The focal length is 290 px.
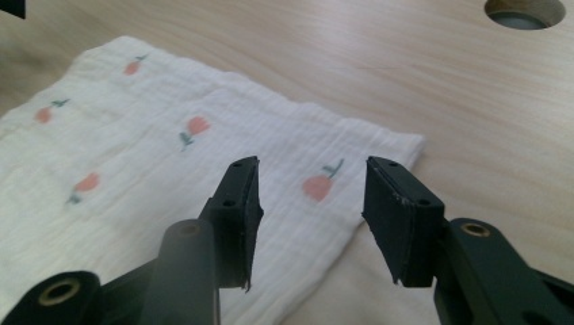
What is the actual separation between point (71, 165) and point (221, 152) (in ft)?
0.355

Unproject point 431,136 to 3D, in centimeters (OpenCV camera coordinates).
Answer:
(8.3, -1.5, 16.6)

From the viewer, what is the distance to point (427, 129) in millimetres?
169

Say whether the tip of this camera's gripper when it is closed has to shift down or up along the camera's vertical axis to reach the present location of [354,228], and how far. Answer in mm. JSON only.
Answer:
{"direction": "down", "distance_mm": 24}

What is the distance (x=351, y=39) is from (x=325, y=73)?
0.132 feet

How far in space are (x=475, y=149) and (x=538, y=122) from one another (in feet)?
0.128

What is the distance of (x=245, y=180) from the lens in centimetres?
8.7

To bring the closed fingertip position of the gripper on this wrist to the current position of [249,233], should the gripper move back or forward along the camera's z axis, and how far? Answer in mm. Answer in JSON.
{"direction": "back", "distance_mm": 32}

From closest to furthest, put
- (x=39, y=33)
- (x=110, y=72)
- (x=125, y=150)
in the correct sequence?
(x=125, y=150), (x=110, y=72), (x=39, y=33)

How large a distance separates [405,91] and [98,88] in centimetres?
23.8

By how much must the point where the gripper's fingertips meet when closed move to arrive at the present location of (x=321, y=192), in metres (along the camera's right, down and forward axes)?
(0.010, 0.008, 0.046)

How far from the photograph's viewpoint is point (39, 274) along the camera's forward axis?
0.524 ft

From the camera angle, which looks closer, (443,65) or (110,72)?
(443,65)

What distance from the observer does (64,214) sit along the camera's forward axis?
7.02 inches

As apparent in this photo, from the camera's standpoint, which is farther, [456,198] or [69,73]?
[69,73]

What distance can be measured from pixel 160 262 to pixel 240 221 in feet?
0.066

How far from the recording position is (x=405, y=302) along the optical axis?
0.410ft

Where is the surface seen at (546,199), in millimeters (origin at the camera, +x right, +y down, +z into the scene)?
(123, 17, 138)

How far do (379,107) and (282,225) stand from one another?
0.095 m

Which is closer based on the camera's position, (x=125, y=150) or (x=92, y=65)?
(x=125, y=150)

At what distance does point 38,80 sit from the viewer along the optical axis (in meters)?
0.262

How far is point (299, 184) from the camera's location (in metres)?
0.163

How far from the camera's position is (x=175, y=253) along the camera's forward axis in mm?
62

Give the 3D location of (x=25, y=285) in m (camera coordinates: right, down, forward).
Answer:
(-0.141, 0.066, 0.158)

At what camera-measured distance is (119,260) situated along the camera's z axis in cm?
15.6

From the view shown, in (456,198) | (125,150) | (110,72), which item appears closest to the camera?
(456,198)

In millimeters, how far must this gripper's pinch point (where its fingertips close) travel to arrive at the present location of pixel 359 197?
52
